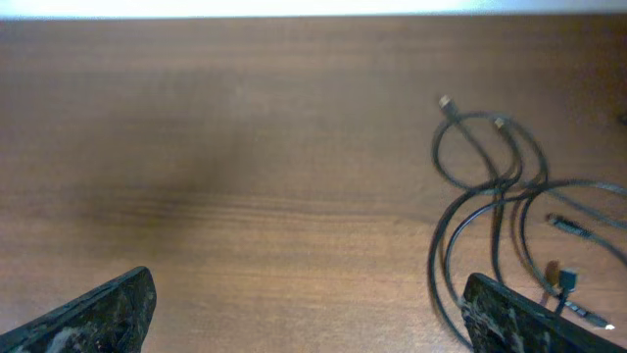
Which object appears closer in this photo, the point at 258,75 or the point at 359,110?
the point at 359,110

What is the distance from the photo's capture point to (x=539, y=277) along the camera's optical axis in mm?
369

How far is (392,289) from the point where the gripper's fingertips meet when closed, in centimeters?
31.0

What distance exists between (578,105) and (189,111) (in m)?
0.613

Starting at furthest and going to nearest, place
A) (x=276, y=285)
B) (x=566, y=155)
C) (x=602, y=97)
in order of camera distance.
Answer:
(x=602, y=97), (x=566, y=155), (x=276, y=285)

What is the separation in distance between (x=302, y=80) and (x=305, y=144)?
128mm

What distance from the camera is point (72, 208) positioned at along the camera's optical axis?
436mm

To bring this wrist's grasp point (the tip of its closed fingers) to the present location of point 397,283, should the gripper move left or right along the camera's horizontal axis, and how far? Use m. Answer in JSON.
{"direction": "right", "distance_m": 0.103}

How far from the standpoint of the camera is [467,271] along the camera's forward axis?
1.242 feet

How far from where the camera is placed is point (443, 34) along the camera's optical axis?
22.67 inches

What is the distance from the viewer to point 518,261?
381 millimetres

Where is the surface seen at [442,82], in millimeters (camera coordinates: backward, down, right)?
(-521, -152, 217)

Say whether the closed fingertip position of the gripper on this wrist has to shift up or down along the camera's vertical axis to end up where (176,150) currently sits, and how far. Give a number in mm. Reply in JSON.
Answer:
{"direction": "up", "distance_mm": 72}

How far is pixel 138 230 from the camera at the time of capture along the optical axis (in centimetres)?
41.7

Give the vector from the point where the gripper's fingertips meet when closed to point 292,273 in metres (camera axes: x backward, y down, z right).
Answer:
(-0.290, 0.083, -0.022)

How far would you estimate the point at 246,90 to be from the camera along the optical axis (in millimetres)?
528

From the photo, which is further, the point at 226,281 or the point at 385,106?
the point at 385,106

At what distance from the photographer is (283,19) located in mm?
610

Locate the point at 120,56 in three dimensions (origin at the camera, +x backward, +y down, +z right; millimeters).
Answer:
(-580, -219, -351)

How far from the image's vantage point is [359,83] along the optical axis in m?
0.526

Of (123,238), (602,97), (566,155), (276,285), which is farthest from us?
(602,97)

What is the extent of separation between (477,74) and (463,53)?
51mm

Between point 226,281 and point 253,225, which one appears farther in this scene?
point 253,225

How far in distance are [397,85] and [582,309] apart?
378 mm

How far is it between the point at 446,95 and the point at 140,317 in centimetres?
52.5

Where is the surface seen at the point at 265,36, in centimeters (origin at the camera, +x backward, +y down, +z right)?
(-59.0, -25.7, -8.3)

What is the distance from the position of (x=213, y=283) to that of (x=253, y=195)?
0.403 feet
